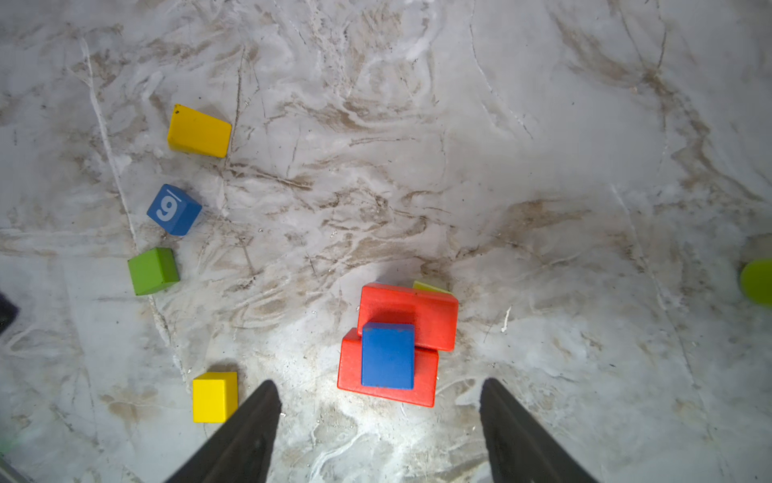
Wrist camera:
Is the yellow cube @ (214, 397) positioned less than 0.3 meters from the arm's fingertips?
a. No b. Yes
b. Yes
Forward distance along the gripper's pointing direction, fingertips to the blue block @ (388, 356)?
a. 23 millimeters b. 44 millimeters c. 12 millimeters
b. 44 millimeters
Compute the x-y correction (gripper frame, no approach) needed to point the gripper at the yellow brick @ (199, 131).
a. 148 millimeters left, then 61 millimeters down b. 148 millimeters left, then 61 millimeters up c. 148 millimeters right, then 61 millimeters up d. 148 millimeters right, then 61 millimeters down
b. 148 millimeters left, then 61 millimeters up
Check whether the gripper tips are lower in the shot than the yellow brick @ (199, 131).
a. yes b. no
a. yes
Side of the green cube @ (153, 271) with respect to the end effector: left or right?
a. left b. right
a. left
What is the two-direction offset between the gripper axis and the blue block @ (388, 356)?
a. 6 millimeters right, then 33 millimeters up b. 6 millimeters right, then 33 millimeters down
b. 6 millimeters right, then 33 millimeters down
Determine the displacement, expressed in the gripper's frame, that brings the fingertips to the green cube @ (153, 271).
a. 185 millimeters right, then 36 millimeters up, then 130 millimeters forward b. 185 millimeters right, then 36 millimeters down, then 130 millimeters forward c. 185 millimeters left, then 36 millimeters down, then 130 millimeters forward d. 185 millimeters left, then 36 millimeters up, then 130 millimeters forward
c. 185 millimeters left, then 36 millimeters down, then 130 millimeters forward
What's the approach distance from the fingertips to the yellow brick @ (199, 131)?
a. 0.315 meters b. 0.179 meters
b. 0.179 meters
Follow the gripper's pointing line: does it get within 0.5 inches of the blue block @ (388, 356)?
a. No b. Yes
a. No
